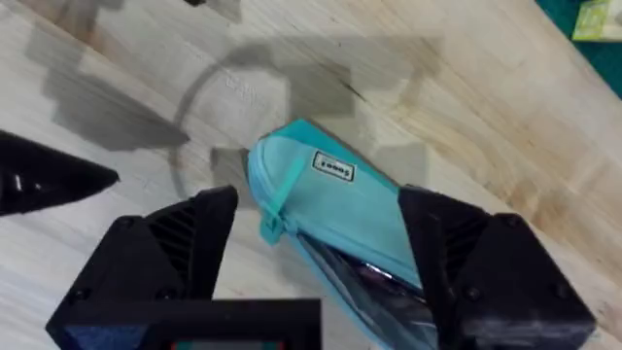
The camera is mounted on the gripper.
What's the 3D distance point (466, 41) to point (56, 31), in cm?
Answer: It comes to 31.6 centimeters.
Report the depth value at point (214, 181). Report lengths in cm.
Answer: 30.2 centimeters.
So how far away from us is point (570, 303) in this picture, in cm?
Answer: Around 10.3 centimeters.
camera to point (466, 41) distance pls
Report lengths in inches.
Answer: It's 11.6 inches away.
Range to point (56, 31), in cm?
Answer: Roughly 26.0 centimeters.
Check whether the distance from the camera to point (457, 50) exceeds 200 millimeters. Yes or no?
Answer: Yes.
